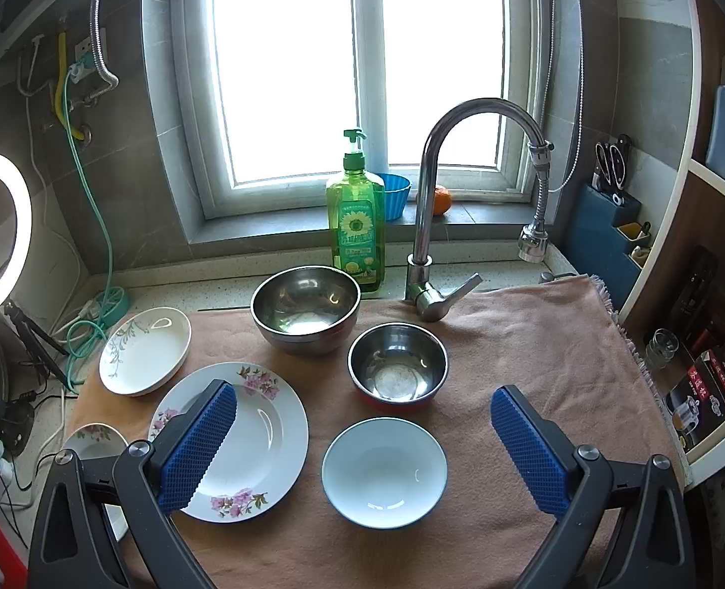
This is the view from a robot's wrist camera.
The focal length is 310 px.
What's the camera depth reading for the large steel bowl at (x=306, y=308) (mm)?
around 429 mm

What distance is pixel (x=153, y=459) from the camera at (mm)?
around 64 mm

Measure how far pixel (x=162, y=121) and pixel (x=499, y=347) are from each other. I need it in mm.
around 695 mm

